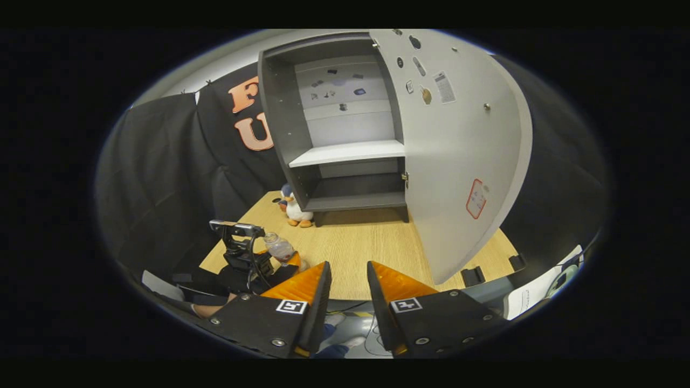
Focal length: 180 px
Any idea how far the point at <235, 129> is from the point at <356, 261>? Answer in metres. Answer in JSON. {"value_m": 1.169}
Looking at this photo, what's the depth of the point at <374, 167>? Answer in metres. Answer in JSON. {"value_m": 0.918}
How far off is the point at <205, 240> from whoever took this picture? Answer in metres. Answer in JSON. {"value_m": 1.026}
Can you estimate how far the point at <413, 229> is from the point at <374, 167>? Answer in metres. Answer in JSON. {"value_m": 0.455}
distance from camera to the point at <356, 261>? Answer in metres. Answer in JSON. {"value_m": 0.533}
